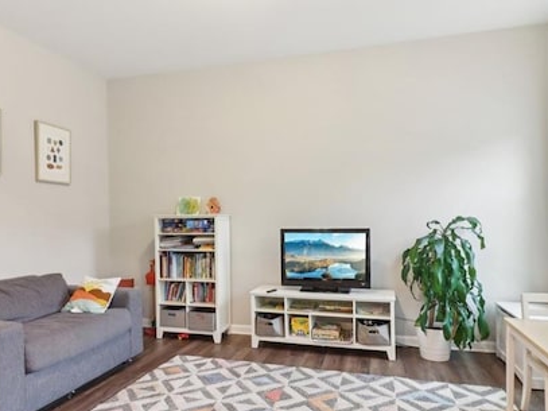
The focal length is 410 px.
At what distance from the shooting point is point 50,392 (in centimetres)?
242

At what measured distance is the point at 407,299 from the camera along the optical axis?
3.94 m

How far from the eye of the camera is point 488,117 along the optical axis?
3899mm

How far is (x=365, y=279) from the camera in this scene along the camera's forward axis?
3.80 metres

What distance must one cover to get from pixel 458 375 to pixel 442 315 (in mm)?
462

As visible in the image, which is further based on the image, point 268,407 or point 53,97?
point 53,97

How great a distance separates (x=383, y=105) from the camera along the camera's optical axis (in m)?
4.11

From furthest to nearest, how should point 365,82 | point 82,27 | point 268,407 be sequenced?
1. point 365,82
2. point 82,27
3. point 268,407

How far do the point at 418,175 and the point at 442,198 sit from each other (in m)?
0.30

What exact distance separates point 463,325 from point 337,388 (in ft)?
4.15

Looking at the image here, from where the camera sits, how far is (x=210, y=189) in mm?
4454

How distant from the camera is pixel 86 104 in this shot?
4458mm

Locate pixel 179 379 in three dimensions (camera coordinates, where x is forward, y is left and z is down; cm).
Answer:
(297, 72, 132)

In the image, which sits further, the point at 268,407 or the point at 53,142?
the point at 53,142

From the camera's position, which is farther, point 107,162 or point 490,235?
point 107,162

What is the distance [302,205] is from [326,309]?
1073mm

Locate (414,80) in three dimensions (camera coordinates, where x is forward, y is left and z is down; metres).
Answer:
(4.05, -1.31, -1.17)

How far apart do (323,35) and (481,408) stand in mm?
3194

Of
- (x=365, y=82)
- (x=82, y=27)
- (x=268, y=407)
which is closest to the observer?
(x=268, y=407)

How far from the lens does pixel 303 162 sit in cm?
424

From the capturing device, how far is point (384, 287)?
13.1 feet

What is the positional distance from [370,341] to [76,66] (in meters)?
4.04

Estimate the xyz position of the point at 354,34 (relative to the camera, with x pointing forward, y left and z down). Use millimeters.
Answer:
(3853, -712, -1525)
